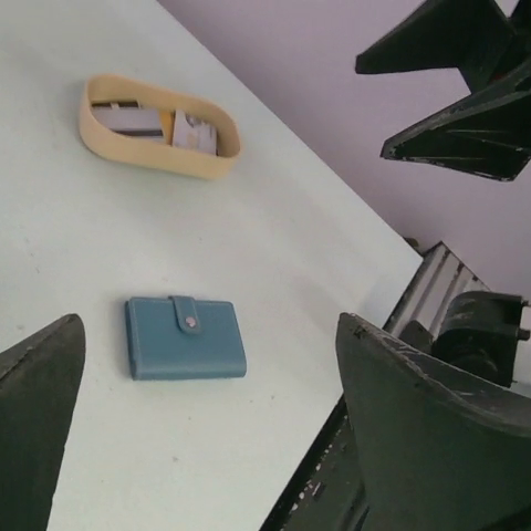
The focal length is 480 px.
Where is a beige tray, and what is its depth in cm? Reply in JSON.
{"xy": [110, 87], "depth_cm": 54.5}
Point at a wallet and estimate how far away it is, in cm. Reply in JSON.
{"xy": [184, 337], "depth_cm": 41.5}
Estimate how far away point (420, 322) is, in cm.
62.1
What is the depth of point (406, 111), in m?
0.696
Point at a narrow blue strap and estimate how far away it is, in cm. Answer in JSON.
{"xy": [184, 304], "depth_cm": 43.3}
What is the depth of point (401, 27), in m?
0.326
